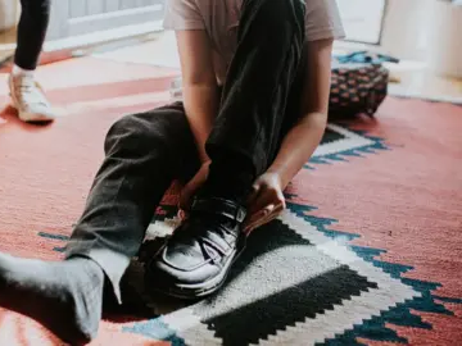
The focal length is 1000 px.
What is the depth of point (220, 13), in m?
1.72
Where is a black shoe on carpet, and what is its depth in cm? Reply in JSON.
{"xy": [199, 250], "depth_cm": 147.8}
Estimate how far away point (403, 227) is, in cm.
176.8
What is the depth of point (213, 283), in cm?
148.6
